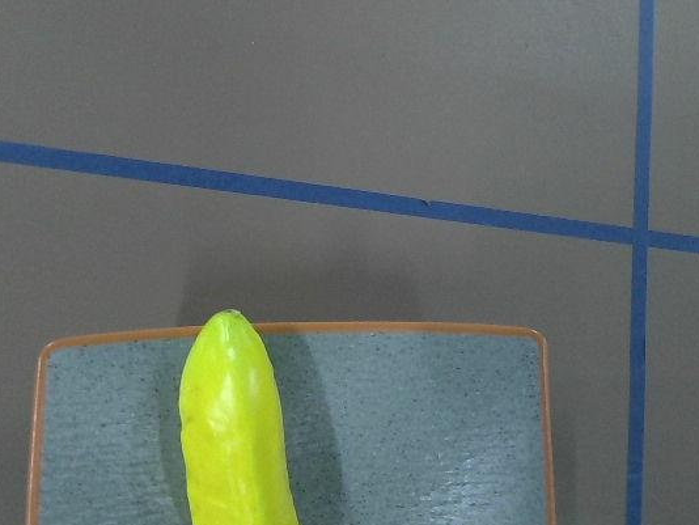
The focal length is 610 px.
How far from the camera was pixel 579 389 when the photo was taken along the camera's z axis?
1.121 feet

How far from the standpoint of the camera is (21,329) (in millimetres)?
292

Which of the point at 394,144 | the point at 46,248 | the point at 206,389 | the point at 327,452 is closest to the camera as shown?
the point at 206,389

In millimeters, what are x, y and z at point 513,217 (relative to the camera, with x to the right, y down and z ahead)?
(94, -25, 344)

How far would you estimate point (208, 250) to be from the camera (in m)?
0.312

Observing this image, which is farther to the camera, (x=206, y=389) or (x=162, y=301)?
(x=162, y=301)

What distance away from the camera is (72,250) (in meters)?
0.300

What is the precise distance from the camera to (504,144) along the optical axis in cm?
34.8

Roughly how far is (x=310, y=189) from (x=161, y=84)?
0.303ft

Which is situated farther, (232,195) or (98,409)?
(232,195)

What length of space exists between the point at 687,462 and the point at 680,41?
26.0 centimetres

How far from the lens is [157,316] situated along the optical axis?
0.304 metres

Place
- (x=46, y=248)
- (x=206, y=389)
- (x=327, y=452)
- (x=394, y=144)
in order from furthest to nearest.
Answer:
(x=394, y=144), (x=46, y=248), (x=327, y=452), (x=206, y=389)

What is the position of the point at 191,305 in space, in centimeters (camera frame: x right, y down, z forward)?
(-7.9, 2.2, 30.7)

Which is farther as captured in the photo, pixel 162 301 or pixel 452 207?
pixel 452 207

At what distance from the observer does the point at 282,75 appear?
32.7 centimetres

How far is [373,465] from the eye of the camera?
26.8 centimetres

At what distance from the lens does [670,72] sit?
375mm

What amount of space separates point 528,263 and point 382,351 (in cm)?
12.4

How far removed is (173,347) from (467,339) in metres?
0.125

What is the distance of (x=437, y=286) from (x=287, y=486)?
13.9 centimetres

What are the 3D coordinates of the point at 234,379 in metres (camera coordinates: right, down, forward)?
(-0.043, 0.044, 0.230)

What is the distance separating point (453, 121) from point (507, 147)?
0.115 feet
